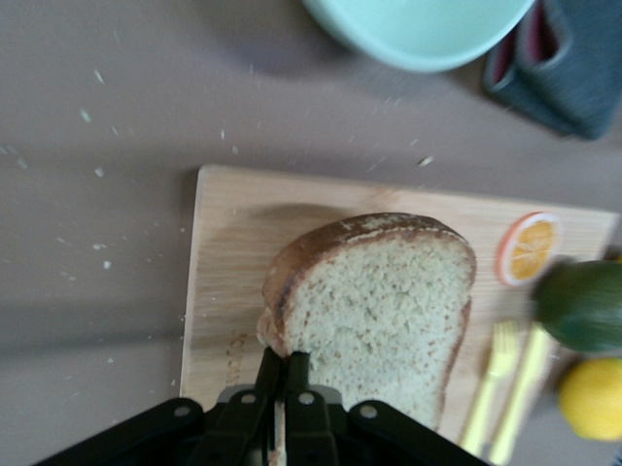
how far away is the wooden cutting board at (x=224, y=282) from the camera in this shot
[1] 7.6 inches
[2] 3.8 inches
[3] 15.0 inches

1

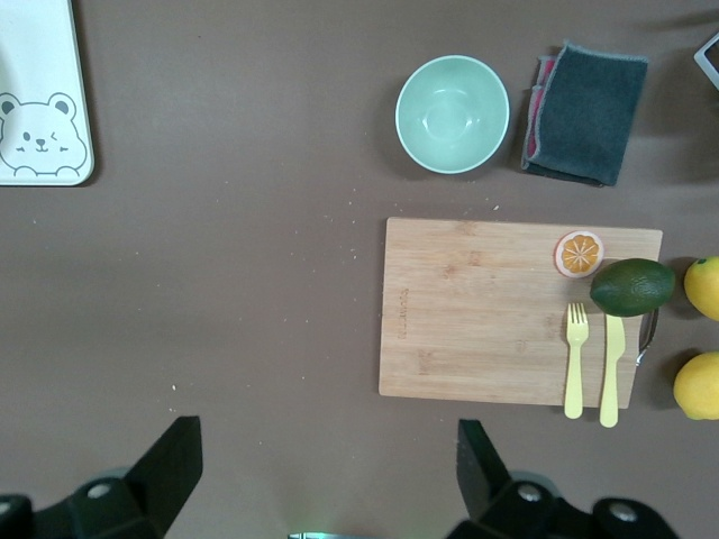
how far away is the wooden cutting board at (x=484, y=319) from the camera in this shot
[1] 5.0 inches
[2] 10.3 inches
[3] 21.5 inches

3

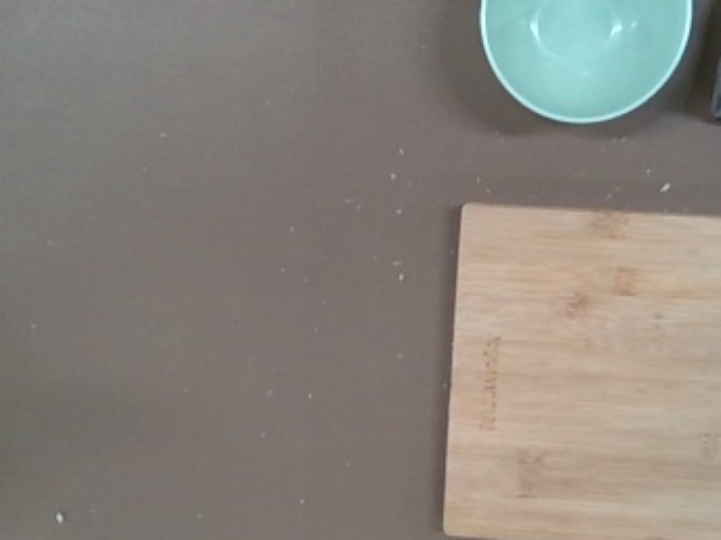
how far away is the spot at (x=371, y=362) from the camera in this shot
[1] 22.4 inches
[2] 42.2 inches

1

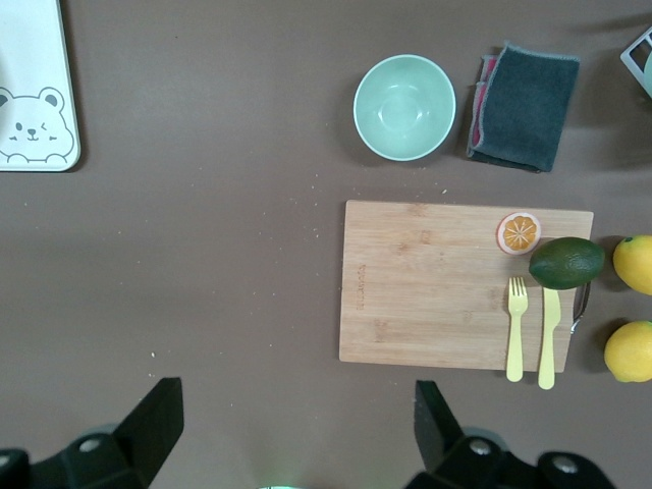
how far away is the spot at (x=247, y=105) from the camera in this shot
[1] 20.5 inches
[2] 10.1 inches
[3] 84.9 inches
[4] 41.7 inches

1

